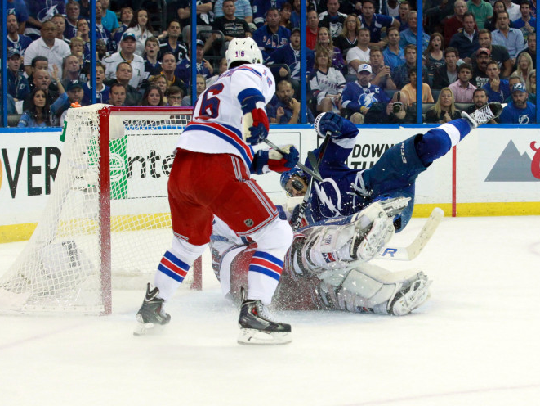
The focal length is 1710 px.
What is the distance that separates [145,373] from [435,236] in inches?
255

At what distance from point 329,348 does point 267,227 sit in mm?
488

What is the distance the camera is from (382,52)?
545 inches

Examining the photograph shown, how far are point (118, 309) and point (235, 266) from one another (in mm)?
555

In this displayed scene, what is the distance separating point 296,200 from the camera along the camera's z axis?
7547mm

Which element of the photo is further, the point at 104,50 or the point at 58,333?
the point at 104,50

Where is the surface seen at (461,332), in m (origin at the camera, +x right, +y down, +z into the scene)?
(0.67, 0.45, 5.96)

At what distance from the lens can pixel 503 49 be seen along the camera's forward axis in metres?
14.5

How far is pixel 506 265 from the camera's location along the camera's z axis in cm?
901

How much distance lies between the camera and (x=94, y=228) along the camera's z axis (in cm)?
694

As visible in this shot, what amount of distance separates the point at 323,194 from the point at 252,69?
161cm

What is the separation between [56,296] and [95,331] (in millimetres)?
727

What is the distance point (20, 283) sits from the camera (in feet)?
22.4

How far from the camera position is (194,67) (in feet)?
42.0

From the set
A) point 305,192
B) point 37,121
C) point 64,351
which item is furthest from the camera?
point 37,121

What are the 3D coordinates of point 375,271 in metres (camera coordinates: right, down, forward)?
(0.41, 0.27, 6.66)

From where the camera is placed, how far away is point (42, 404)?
14.2 ft

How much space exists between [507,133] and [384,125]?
1050mm

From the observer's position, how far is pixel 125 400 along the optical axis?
4397 mm

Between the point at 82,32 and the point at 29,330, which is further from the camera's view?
the point at 82,32

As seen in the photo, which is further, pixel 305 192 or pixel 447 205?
pixel 447 205

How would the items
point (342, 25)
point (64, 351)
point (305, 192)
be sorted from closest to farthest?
point (64, 351)
point (305, 192)
point (342, 25)

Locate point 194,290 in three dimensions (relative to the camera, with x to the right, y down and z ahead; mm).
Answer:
(-341, 399, 7749)
